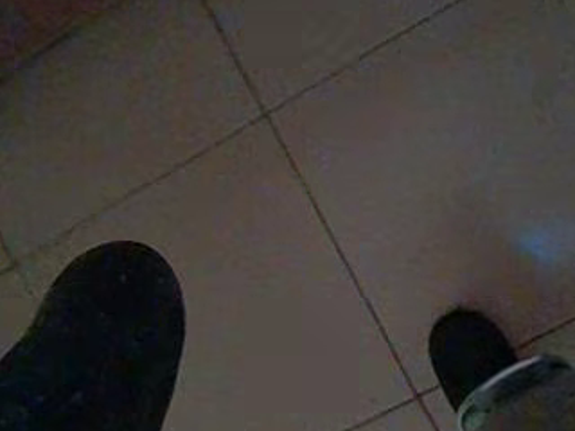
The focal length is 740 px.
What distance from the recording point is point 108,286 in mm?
86

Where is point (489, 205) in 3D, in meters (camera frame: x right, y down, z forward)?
(0.174, -0.008, 0.617)

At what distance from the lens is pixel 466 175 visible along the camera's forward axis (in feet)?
2.04

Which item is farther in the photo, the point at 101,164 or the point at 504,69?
the point at 101,164

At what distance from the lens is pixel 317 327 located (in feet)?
2.16

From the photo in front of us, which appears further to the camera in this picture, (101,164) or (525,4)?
(101,164)

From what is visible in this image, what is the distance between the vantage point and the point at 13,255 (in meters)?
0.72

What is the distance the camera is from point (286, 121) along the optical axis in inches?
25.76

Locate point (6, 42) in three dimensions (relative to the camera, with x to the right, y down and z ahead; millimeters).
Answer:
(-225, -139, 627)

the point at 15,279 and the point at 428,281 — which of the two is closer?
the point at 428,281

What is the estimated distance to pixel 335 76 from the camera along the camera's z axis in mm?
644

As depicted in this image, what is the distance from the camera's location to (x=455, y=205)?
2.046ft

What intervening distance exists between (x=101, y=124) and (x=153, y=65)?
0.07 meters

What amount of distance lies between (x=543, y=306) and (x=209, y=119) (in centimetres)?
33.7

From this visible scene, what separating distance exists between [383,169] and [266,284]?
148 mm

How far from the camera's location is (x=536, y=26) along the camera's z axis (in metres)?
0.60

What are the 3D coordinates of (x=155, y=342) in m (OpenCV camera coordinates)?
(-0.015, 0.015, 0.087)

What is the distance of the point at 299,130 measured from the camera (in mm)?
652

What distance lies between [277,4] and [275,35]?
26 millimetres

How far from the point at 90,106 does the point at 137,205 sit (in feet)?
0.32

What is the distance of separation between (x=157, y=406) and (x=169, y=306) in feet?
0.05
